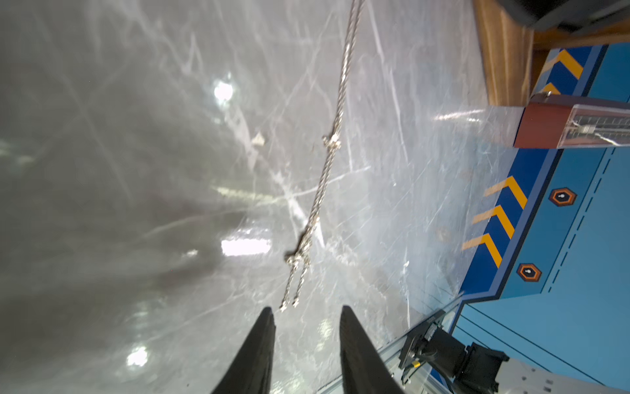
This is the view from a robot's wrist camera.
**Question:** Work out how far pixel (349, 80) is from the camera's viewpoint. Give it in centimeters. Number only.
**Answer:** 12.2

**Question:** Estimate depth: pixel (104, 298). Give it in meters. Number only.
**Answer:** 0.078

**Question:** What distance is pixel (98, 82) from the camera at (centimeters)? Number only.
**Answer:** 6.2

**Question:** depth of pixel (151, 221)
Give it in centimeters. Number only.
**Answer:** 8.1

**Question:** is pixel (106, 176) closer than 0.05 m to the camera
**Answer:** Nope.

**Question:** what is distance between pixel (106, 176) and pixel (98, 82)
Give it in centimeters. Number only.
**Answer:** 2.6

